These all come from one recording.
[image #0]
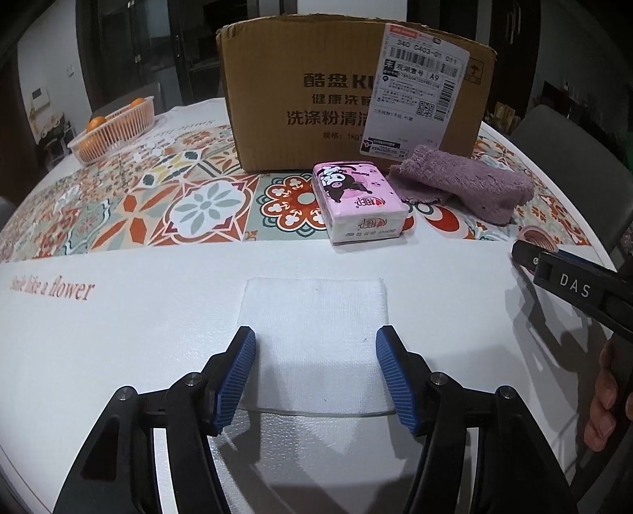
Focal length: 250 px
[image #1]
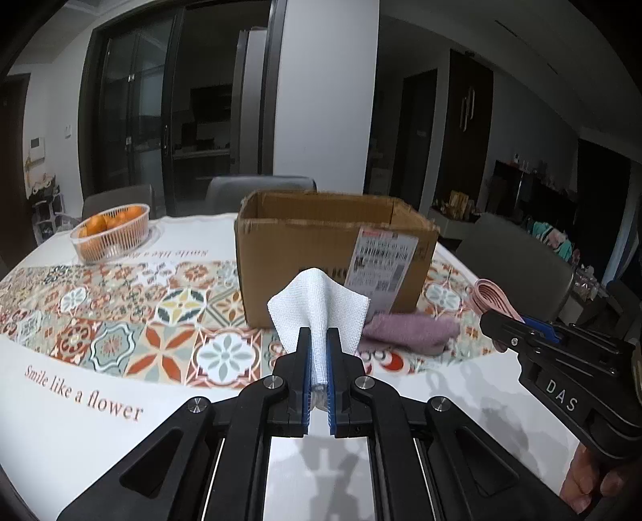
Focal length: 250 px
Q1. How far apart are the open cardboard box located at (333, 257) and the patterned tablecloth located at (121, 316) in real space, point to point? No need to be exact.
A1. 342 mm

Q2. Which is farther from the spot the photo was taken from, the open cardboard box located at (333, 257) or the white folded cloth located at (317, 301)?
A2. the open cardboard box

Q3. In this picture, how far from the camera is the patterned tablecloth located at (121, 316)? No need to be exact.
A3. 297 mm

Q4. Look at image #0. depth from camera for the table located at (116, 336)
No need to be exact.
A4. 120 mm

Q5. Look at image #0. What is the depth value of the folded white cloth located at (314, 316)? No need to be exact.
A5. 133 mm

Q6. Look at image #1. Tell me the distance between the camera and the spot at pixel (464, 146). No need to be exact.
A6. 2071 mm

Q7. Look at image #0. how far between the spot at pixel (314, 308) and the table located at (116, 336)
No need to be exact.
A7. 135 mm

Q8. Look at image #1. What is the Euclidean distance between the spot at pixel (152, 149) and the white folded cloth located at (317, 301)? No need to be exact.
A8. 3536 mm

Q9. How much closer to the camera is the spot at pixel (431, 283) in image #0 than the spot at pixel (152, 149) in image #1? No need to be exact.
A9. 2256 mm

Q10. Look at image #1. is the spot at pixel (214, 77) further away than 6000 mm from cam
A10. no

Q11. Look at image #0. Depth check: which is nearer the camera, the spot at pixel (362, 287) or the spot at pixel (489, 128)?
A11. the spot at pixel (362, 287)

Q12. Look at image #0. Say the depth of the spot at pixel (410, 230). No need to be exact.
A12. 177 mm

